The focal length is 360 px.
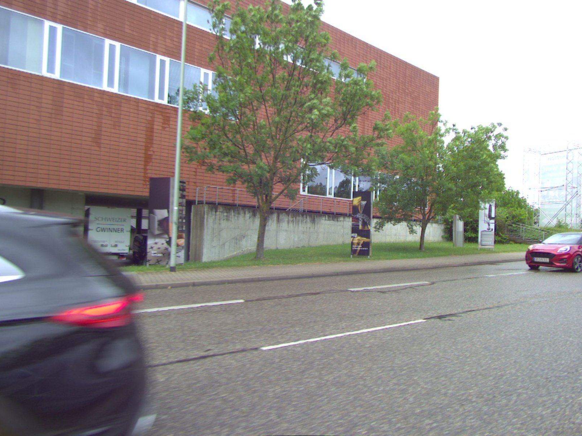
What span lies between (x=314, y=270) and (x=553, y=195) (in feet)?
124

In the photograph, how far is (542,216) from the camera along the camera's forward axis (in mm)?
38542

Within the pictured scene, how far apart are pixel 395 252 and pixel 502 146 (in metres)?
8.02

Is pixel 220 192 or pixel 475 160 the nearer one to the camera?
pixel 475 160

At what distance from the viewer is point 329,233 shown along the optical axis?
24805mm

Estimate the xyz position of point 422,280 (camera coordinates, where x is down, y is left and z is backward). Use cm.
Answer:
(180, -394, -1059)

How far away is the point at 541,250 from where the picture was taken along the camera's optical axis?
47.7ft

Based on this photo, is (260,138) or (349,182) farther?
(349,182)

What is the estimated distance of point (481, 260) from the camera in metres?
16.7

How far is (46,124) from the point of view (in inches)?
684

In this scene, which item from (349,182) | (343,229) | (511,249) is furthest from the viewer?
(349,182)

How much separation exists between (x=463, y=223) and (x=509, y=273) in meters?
20.9

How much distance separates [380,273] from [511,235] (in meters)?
22.4

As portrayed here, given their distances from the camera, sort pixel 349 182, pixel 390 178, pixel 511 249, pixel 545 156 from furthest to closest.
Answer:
pixel 545 156 > pixel 349 182 > pixel 511 249 > pixel 390 178

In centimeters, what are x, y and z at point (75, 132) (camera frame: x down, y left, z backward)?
(-404, 1055, -1800)

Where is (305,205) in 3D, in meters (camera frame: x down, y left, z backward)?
(-0.78, -0.99, -23.85)

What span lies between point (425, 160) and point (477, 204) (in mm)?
4193

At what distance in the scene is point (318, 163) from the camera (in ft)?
47.2

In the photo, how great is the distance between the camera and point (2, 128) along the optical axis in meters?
16.5

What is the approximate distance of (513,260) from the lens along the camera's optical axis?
54.0ft

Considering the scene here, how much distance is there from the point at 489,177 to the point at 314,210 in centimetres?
1074

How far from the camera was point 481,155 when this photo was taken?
17.4 metres

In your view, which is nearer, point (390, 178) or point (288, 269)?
point (288, 269)
